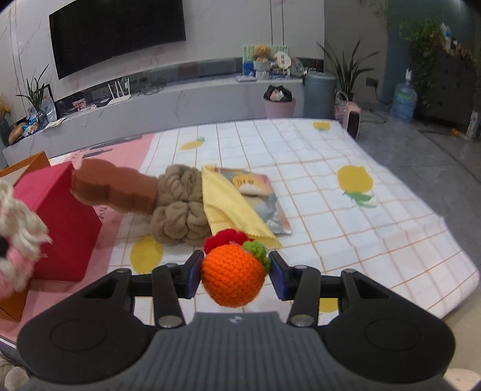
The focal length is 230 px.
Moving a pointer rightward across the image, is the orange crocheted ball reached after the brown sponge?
yes
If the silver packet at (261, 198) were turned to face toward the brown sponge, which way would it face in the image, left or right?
left
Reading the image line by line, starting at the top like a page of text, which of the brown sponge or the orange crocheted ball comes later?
the orange crocheted ball
